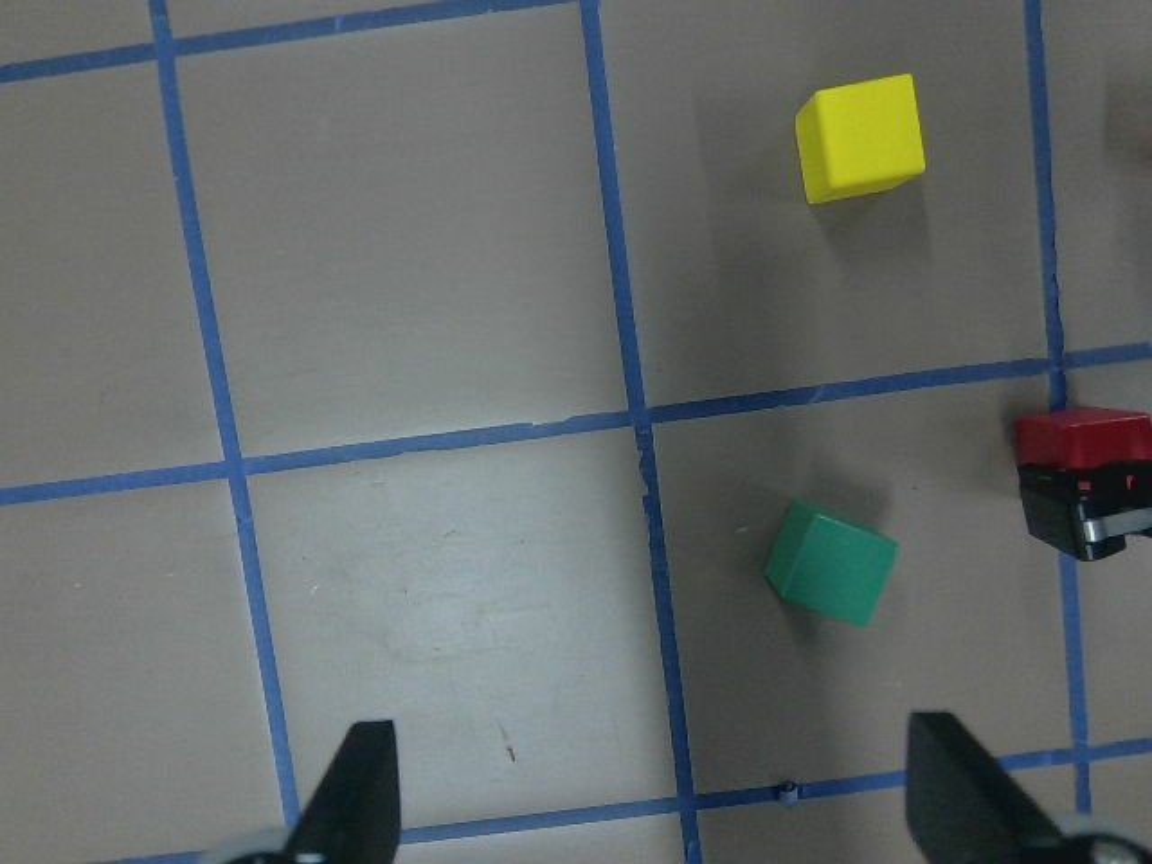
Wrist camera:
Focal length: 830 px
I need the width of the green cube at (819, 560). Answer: It measures about 2.5 inches.
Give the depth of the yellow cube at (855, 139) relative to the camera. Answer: Roughly 16.6 inches from the viewpoint.
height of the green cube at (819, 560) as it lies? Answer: Its top is 1.7 inches up.
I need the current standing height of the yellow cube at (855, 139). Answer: Its top is 1.9 inches up.
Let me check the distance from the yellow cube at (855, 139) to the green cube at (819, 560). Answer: Roughly 8.7 inches.
